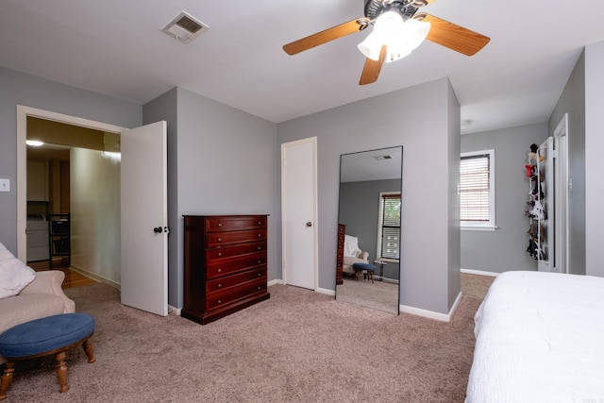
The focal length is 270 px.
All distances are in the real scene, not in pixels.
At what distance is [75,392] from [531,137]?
237 inches

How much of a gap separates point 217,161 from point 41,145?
423cm

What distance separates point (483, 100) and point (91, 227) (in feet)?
20.0

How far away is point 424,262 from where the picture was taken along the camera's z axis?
288 centimetres

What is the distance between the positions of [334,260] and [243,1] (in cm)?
284

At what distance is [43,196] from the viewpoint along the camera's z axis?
21.2 ft

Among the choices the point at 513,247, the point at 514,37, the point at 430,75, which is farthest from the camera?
the point at 513,247

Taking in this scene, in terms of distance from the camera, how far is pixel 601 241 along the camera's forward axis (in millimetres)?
2115

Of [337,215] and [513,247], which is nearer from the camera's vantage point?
[337,215]

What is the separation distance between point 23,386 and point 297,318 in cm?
204

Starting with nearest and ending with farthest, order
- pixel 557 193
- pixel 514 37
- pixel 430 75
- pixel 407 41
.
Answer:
pixel 407 41 → pixel 514 37 → pixel 430 75 → pixel 557 193

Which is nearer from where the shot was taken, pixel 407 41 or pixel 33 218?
pixel 407 41

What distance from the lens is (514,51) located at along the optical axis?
7.54 feet

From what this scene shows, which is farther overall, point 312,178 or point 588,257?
point 312,178

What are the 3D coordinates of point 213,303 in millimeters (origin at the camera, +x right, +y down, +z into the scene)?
(-899, 1038, 2779)

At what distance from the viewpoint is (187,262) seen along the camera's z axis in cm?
292

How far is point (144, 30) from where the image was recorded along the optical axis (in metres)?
2.02

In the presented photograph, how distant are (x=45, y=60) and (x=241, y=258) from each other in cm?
254

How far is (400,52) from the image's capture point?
160cm

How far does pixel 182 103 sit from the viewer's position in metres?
2.98

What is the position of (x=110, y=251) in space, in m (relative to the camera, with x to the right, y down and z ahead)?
(-2.86, 0.75, 4.09)

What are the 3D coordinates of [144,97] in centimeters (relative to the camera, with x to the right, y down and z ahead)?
(-186, -123, 323)

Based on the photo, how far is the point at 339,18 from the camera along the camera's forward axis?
74.4 inches
